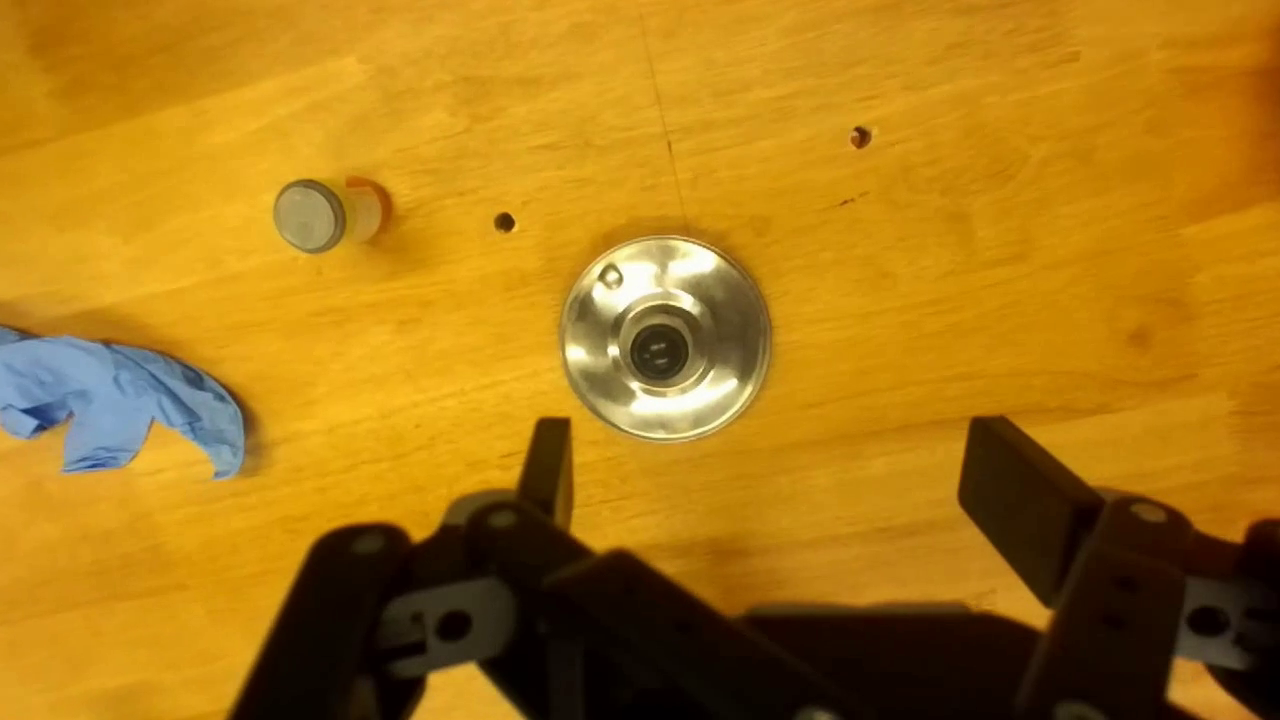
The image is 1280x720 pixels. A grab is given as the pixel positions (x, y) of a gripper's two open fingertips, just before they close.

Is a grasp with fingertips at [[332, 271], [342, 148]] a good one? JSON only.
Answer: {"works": true}

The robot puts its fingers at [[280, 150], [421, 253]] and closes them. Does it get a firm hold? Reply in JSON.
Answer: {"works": true}

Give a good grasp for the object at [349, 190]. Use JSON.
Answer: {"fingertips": [[333, 151], [354, 271]]}

